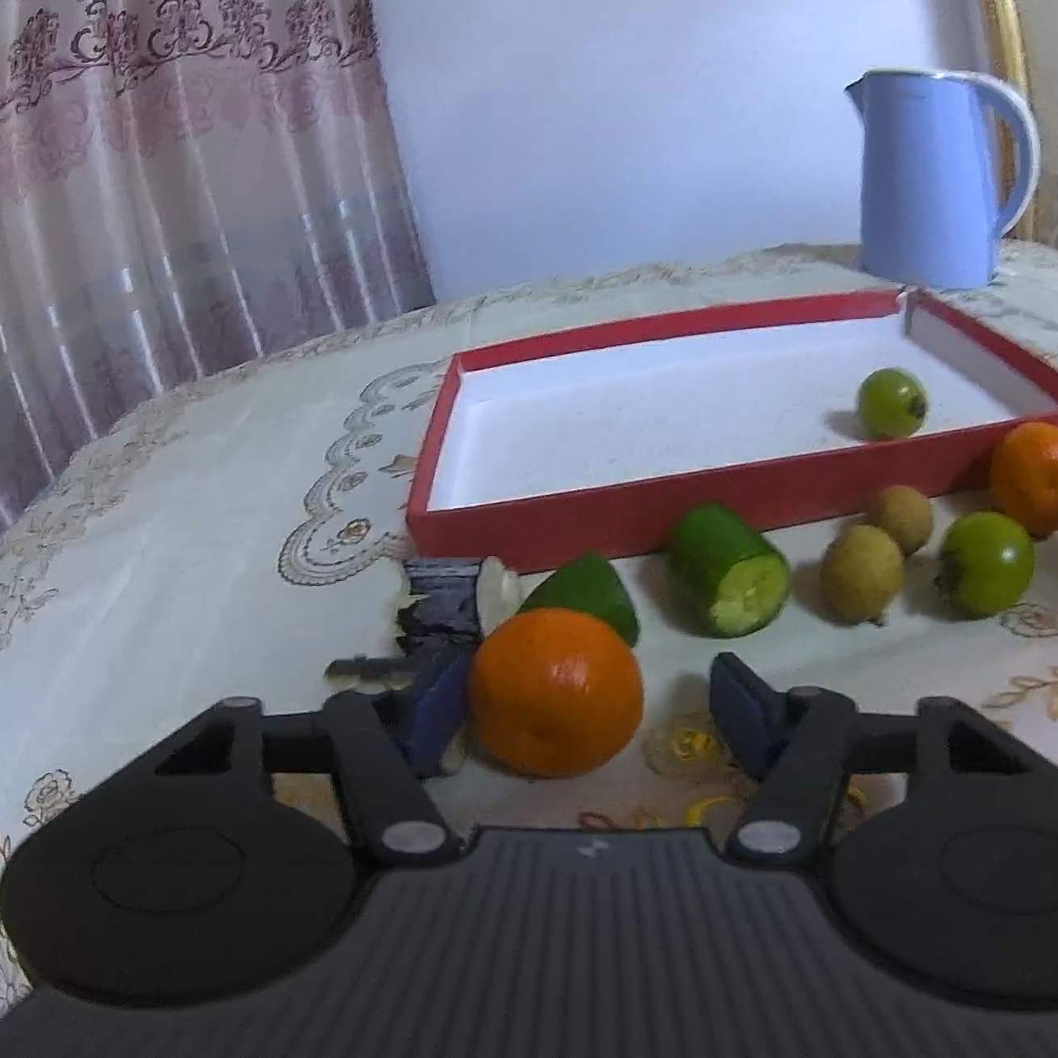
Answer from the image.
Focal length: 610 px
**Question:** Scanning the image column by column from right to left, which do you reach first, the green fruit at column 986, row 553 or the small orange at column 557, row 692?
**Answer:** the green fruit

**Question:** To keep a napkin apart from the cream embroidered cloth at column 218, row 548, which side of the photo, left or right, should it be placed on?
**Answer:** right

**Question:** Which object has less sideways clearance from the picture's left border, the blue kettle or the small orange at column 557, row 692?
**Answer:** the small orange

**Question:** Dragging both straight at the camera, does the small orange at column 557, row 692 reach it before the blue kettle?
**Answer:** yes

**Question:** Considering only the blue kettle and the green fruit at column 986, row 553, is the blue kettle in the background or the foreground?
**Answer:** the background

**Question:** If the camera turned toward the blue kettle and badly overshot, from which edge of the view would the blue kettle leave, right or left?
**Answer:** left

